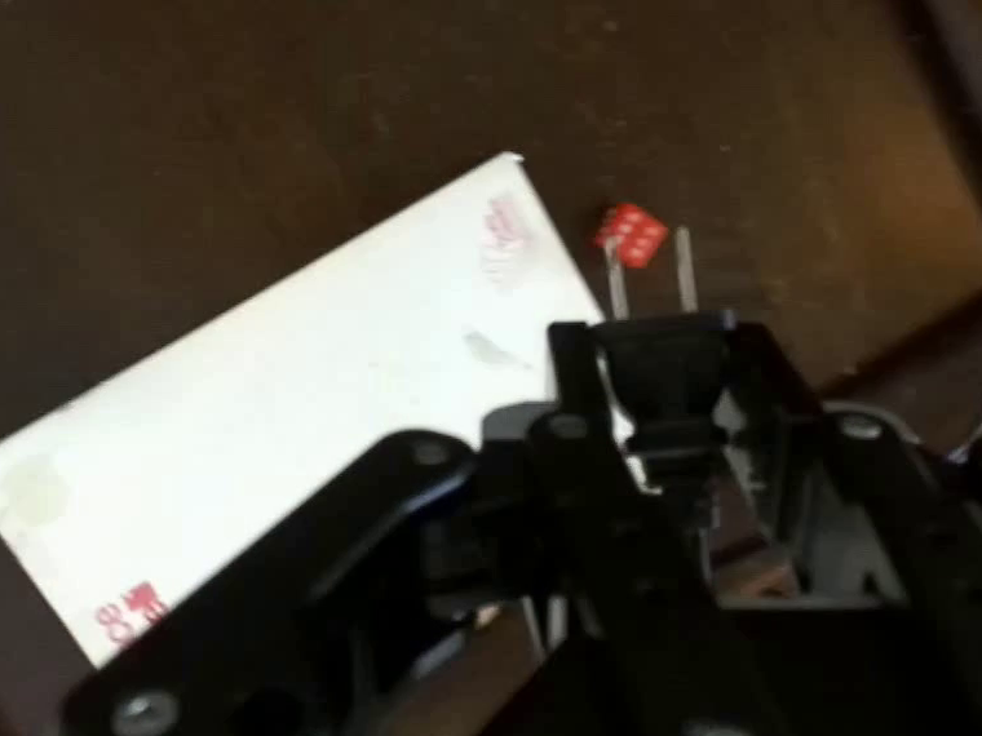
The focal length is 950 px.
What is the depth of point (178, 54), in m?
0.281
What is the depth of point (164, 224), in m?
0.283
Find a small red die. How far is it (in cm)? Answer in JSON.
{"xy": [635, 234], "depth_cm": 28.7}
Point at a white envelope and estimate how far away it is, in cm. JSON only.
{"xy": [317, 369], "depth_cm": 28.8}
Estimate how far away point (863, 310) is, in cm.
31.2
